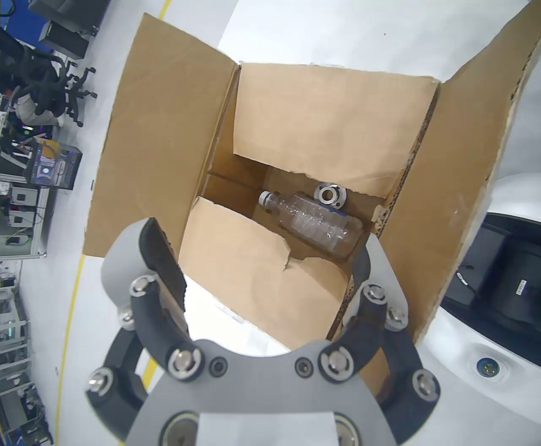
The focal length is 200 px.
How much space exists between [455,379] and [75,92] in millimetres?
3591

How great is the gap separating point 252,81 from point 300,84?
7.1cm

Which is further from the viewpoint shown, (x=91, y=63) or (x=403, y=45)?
(x=91, y=63)

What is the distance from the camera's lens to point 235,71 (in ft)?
0.899

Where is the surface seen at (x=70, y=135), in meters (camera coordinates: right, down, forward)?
(-2.383, -1.100, 2.323)

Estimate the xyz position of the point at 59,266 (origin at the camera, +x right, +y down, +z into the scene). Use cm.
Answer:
(-252.6, 51.7, 234.5)

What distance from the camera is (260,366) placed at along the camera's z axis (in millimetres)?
61

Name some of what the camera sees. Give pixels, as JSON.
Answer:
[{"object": "clear plastic bottle", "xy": [315, 224]}]

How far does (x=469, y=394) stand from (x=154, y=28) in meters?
1.009

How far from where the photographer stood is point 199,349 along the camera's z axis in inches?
2.52

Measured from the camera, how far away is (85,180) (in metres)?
2.061

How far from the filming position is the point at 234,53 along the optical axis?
46.8 cm

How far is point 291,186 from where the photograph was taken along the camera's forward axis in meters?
0.394

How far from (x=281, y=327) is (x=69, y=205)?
3065 millimetres

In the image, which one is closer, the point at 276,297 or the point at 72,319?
the point at 276,297

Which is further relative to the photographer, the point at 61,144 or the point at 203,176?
the point at 61,144

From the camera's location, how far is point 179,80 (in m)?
0.252

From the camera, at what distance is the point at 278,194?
397 mm
